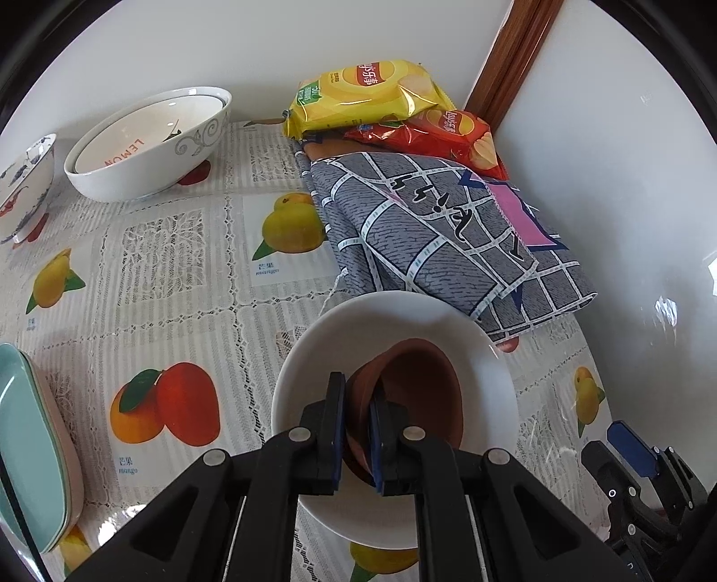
From this vantage point, how far off is the point at (x=310, y=220)? Answer: About 22.2 centimeters
Is the point at (x=301, y=156) more distant from the camera than 11 centimeters? True or false? Answer: True
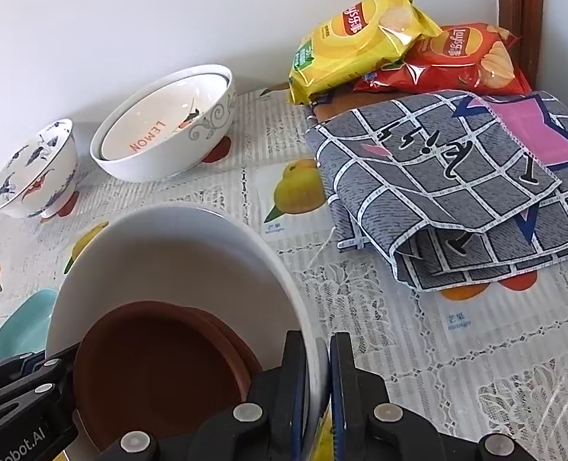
From this vantage point, how far off is the point at (x=185, y=337)? Answer: About 11.8 centimeters
Is the point at (x=547, y=75) more distant from the camera than 20 centimeters? True or false? Answer: True
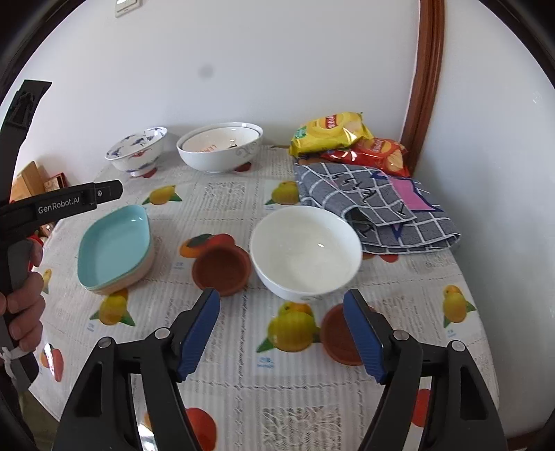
From this vantage point, how far off is the point at (x=407, y=220)? Answer: About 31.3 centimeters
Is the point at (x=337, y=92) more distant from the camera than 70 centimeters? True or false? Answer: False
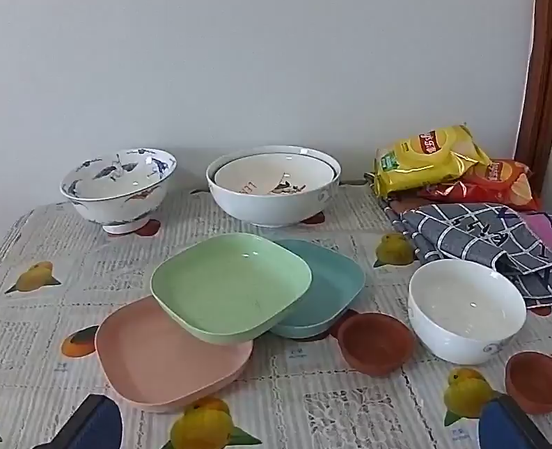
From this vantage point, how far off is the point at (x=467, y=65)? Answer: About 70.4 centimeters
Is the point at (x=113, y=111) more distant from the camera than 86 centimeters? True or false? Answer: False
